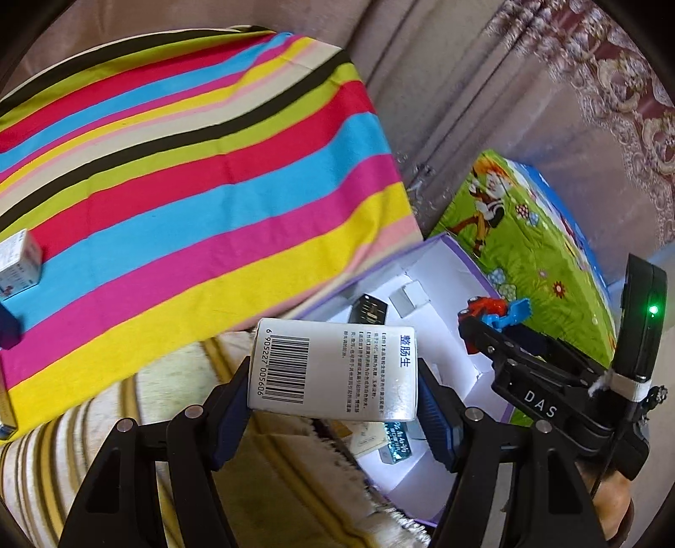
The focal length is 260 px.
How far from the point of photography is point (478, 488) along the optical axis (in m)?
0.041

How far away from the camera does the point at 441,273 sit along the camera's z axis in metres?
0.387

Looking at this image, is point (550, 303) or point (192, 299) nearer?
point (192, 299)

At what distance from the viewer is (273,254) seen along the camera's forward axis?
23.2 centimetres

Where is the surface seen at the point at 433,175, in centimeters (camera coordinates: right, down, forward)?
(39.4, -45.4, 89.4)

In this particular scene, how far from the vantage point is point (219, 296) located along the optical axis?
19.4 cm

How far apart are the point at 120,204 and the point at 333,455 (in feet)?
0.981

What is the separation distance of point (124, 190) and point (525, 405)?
15.01 inches

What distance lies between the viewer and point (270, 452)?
0.108m

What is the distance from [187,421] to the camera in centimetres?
6.6

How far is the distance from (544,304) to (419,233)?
1.356 ft

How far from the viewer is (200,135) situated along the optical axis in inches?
11.06

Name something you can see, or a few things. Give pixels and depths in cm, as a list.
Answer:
- toy (493,307): 18.2 cm
- white medicine box (333,371): 9.7 cm
- striped cloth (190,168): 24.6 cm
- purple-rimmed white cardboard box (446,261): 36.9 cm

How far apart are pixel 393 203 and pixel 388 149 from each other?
7.9 centimetres

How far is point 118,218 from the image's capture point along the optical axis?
186 mm

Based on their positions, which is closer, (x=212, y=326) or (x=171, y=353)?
(x=171, y=353)

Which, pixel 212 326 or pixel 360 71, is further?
pixel 360 71

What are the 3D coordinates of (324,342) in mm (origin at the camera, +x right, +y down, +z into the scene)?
(-3, 20, 101)
